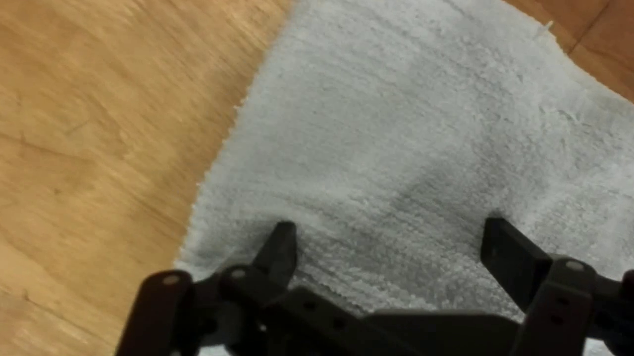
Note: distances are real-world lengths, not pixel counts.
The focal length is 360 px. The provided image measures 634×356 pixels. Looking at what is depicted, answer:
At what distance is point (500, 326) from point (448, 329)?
0.53 inches

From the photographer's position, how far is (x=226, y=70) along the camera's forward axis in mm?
147

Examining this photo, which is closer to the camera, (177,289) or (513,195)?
(177,289)

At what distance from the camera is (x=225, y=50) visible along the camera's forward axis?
146 millimetres

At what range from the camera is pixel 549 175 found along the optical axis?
0.535 ft

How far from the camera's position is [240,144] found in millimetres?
153

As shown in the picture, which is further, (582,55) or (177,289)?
(582,55)

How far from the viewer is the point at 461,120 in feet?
0.51

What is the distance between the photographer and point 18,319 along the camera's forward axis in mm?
162

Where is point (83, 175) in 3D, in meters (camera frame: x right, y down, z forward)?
(-0.098, -0.002, 0.152)

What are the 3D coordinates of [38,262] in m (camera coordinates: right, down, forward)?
(-0.121, 0.036, 0.158)

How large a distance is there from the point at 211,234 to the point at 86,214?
53 mm

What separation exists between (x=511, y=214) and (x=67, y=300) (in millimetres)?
203

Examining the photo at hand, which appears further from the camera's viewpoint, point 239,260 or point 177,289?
point 239,260

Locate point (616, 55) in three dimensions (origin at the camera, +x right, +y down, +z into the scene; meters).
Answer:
(0.130, -0.054, 0.158)

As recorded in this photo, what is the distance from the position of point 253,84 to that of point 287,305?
94 millimetres

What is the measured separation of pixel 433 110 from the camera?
155 mm

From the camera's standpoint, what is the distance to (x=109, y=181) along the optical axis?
15.3 cm

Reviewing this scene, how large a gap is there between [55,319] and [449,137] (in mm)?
193

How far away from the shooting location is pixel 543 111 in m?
0.16

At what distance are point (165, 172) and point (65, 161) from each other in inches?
1.57
